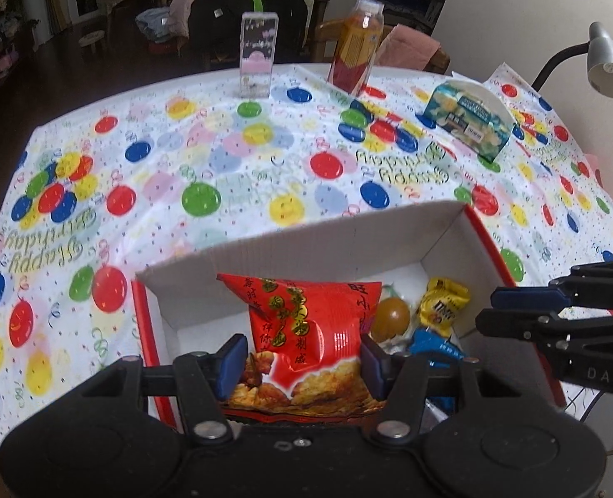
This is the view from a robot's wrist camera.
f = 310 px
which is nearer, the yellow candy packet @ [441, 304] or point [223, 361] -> point [223, 361]
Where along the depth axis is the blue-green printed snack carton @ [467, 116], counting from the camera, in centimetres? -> 46.2
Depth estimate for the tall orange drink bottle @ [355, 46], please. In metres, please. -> 0.425
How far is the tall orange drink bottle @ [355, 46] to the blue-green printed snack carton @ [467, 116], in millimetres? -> 227
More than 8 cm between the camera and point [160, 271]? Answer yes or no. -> yes
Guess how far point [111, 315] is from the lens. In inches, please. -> 10.1
